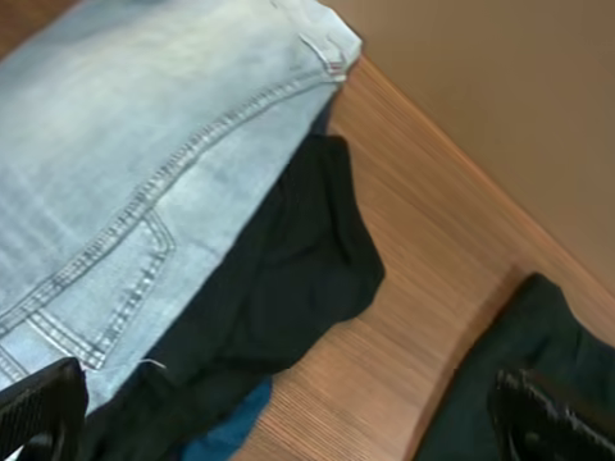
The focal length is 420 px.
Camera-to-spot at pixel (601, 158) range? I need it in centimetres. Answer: Around 40.3 cm.
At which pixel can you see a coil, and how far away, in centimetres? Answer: There isn't a coil in this view.
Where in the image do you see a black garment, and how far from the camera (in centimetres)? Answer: (277, 281), 32.0 cm
